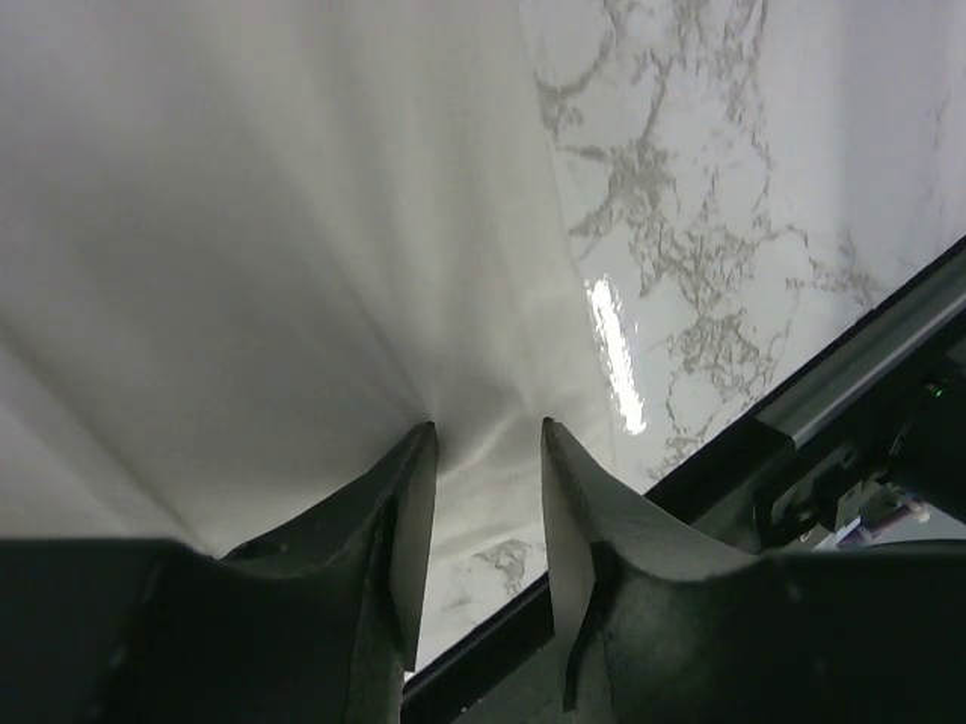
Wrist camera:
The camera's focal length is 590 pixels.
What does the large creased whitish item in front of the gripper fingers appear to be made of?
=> Thin fabric
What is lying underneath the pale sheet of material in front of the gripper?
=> A white surface with grey marble-like veins is under it.
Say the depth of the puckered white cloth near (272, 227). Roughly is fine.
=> 11 cm.
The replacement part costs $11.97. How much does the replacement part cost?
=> $11.97
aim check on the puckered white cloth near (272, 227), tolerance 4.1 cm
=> No.
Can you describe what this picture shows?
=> Two dark gripper fingers reach toward a creased whitish cloth spread over a shiny, marble-patterned surface, with dark equipment at the lower right.
